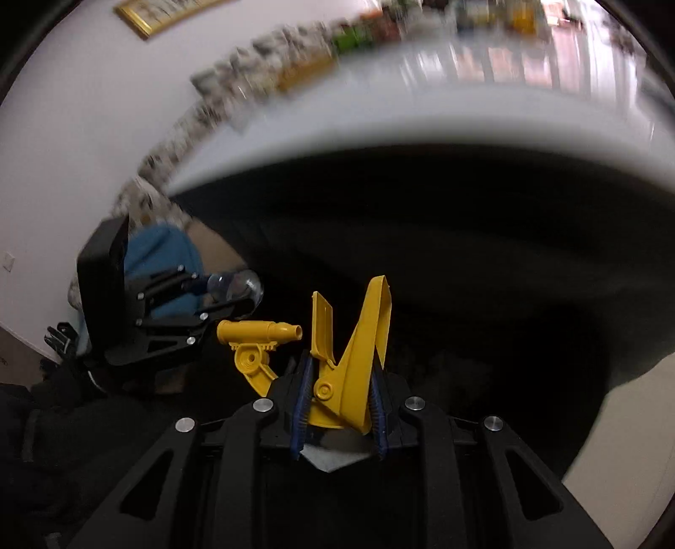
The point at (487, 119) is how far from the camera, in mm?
72 mm.
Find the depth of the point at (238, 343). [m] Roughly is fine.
0.12 m.
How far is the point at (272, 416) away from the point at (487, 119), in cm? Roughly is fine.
13 cm.
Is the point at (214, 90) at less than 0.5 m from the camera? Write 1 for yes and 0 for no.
0
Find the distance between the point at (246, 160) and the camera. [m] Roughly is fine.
0.16 m.
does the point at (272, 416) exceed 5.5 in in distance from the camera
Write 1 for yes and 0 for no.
0
